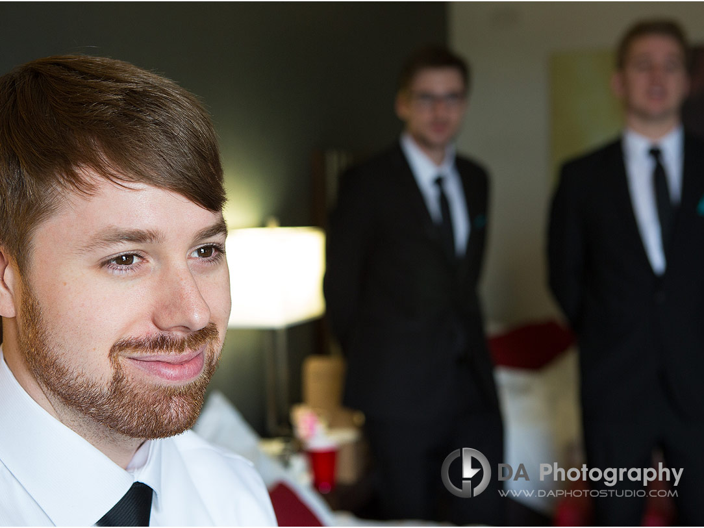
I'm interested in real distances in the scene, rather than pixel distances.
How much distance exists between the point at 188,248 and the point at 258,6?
6.30ft

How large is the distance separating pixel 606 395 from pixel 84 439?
180cm

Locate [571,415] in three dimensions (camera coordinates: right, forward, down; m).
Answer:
(0.96, 3.09, 0.66)

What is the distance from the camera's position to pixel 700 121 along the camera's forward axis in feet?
15.6

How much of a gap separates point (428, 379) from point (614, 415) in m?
0.59

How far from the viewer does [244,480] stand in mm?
995

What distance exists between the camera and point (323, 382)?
9.78ft

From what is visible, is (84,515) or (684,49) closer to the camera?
(84,515)

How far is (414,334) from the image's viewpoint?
93.4 inches

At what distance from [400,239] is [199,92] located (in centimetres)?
106

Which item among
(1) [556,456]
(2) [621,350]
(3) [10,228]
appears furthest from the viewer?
(1) [556,456]

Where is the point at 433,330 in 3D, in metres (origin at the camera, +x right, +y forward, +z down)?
(0.27, 2.39, 0.22)

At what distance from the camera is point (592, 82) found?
4.97m

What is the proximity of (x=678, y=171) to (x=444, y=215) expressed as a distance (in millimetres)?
764

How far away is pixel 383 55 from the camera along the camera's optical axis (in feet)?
13.4

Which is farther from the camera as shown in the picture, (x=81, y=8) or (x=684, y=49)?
(x=684, y=49)

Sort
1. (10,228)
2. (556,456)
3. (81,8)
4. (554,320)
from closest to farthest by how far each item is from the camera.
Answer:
1. (10,228)
2. (81,8)
3. (556,456)
4. (554,320)

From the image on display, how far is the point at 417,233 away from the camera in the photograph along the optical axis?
2373 millimetres

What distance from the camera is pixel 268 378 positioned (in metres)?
2.76

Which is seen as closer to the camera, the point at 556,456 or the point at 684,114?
the point at 556,456

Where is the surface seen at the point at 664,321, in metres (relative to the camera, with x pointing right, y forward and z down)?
(0.95, 2.16, 0.17)

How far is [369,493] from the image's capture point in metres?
2.70

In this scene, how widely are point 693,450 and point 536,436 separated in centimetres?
92
